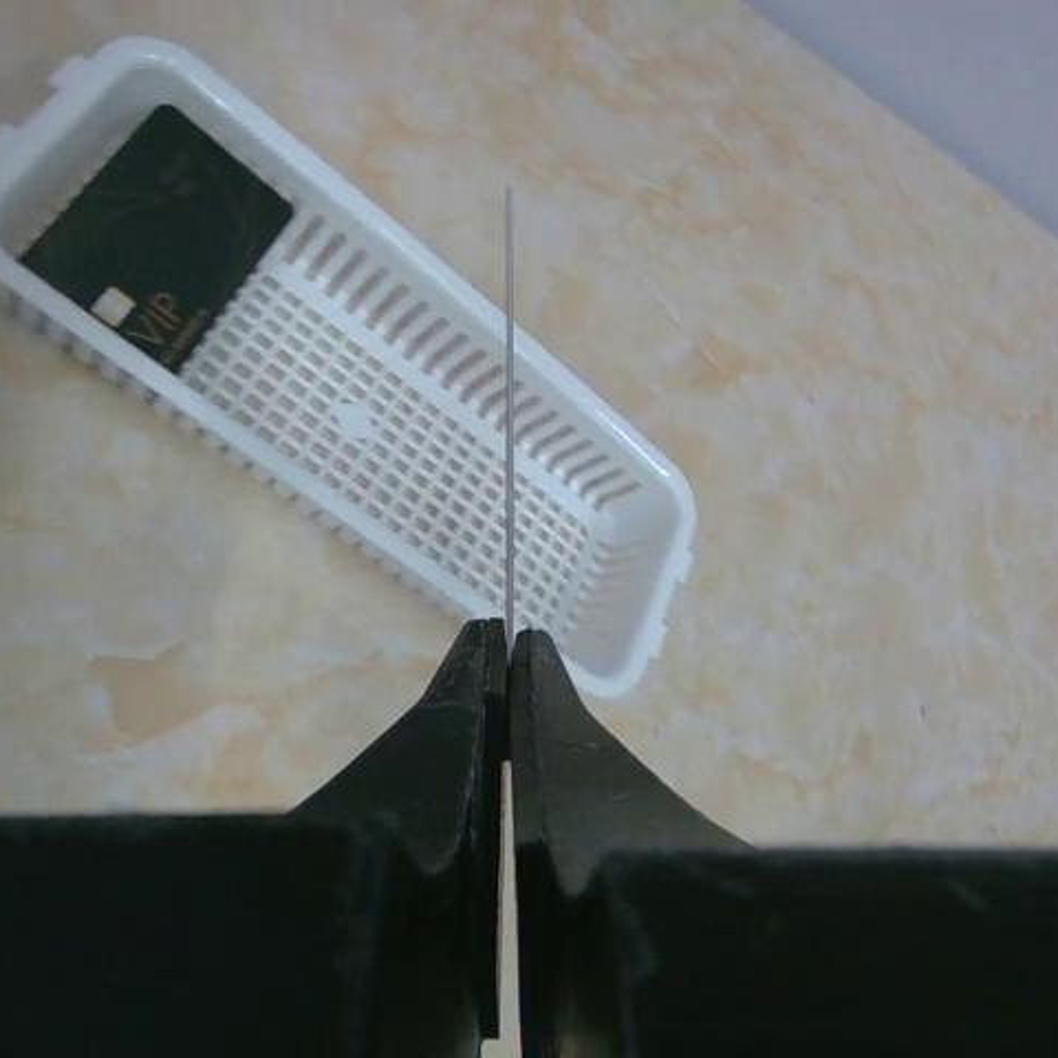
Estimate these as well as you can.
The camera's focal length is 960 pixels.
* **the white slotted basket size along longest axis:** 20.3 cm
* **distance camera to the white slotted basket:** 35.9 cm
